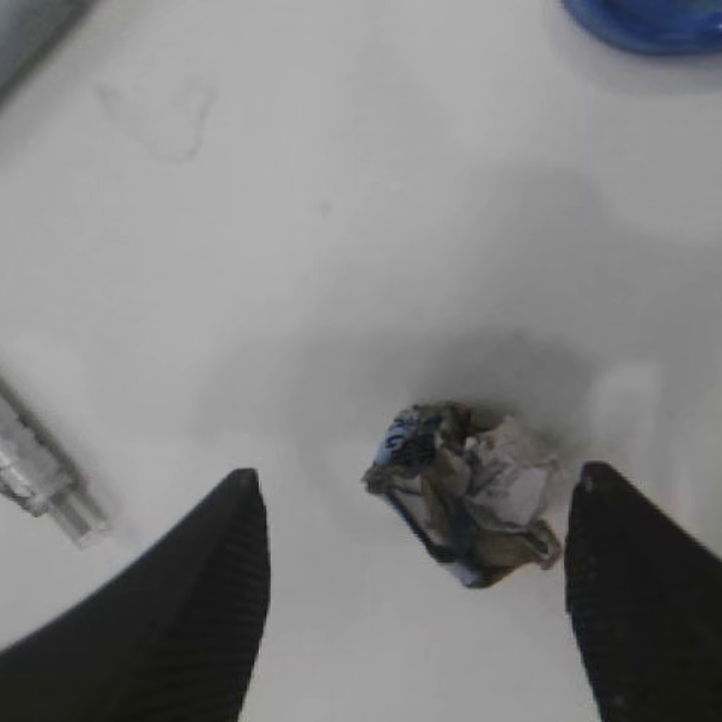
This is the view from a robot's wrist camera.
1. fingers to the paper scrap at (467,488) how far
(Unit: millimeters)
approximately 12 millimeters
